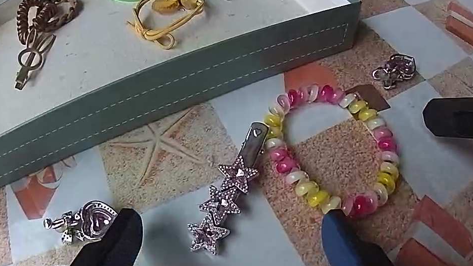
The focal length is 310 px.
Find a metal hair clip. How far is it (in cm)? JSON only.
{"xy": [240, 172], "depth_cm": 12.9}
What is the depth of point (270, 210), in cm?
12.8
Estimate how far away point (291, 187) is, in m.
0.133
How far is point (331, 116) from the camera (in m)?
0.153
